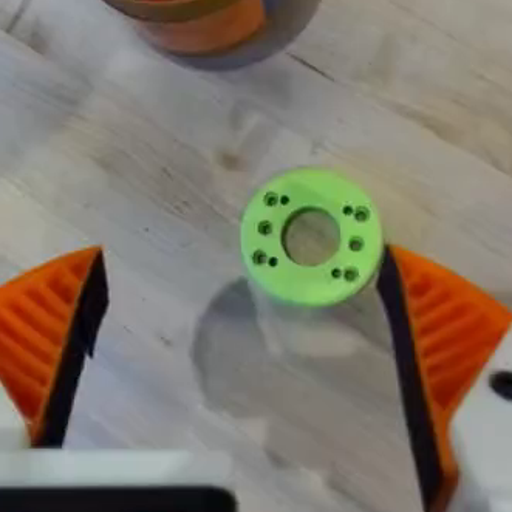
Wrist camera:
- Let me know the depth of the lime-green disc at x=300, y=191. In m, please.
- The camera is 0.361 meters from the lime-green disc at x=300, y=191.
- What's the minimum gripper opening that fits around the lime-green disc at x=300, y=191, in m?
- About 0.088 meters.
